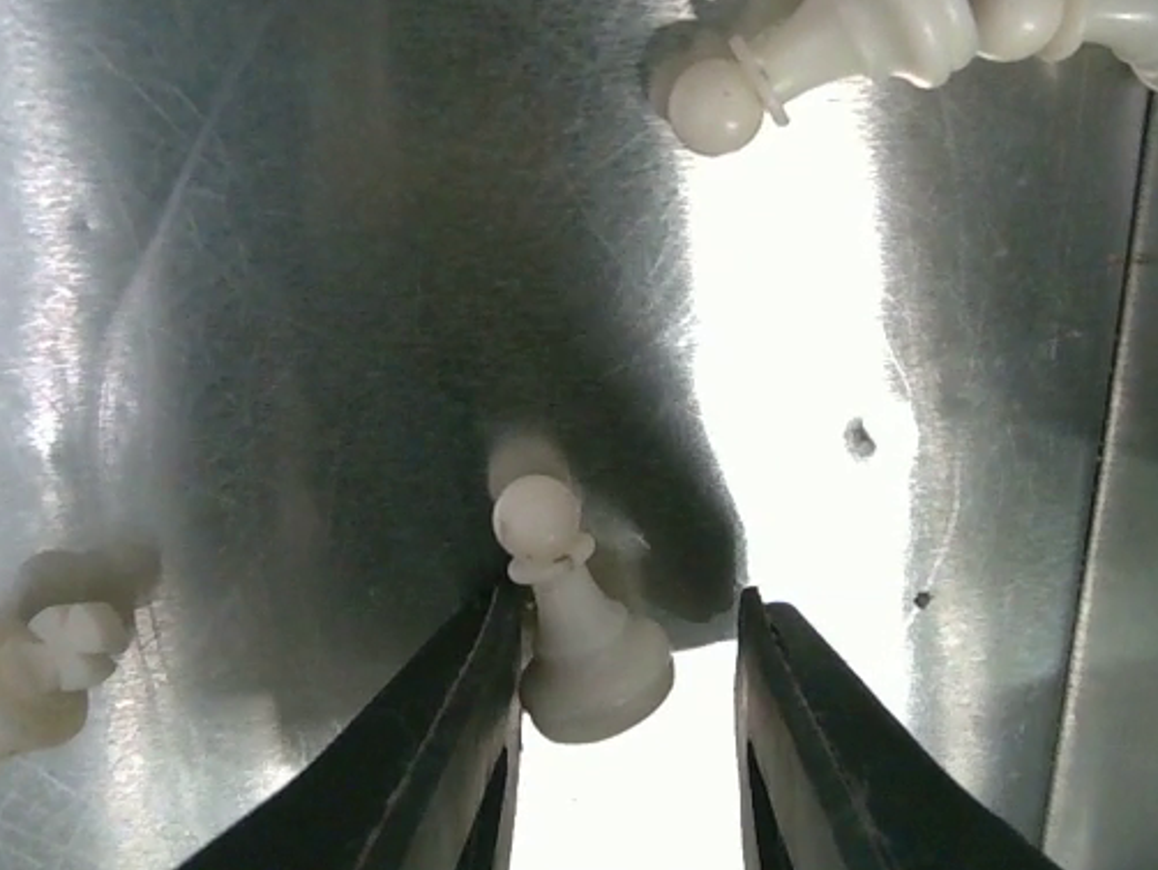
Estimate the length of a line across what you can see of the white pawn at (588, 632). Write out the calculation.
Real size: about 2.6 cm
Edges: (566, 485), (605, 736)
Size in the image = sqrt((605 - 566)^2 + (736 - 485)^2) = 254 px
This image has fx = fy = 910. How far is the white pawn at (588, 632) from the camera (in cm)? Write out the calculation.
Distance from the camera = focal length * real size / size in the image = 910 * 2.6 / 254 = 9.3 cm
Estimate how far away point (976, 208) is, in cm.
8.9
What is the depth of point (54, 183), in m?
0.07
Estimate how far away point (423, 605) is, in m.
0.09
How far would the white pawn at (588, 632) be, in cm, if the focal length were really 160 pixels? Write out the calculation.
Distance from the camera = focal length * real size / size in the image = 160 * 2.6 / 254 = 1.6 cm
